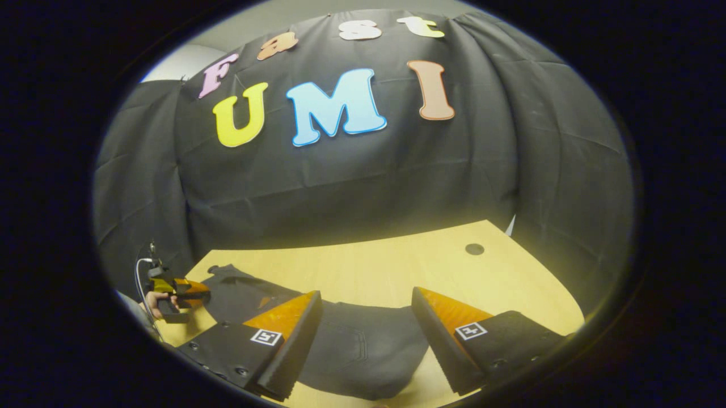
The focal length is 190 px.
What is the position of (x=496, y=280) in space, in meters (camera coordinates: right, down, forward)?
(0.282, 0.173, 0.280)

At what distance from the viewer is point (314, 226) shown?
2.254 ft

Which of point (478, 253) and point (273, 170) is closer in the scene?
point (478, 253)

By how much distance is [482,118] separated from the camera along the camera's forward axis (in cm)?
51.2

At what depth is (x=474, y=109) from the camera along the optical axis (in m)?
0.51

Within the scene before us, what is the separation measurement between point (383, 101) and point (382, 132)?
135 mm

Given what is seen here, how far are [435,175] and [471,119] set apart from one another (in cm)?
30.4

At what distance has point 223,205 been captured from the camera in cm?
67.2

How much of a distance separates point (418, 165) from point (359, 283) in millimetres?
478

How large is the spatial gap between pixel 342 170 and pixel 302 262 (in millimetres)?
366

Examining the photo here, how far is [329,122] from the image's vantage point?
553mm

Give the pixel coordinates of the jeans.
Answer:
[363,351]

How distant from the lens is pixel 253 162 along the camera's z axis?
607 millimetres

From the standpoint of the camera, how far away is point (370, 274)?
390mm

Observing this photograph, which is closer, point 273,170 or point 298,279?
point 298,279

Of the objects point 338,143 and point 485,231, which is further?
point 338,143

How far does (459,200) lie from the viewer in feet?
2.13

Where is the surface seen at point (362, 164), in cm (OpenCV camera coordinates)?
(-0.3, -17.4, 60.2)
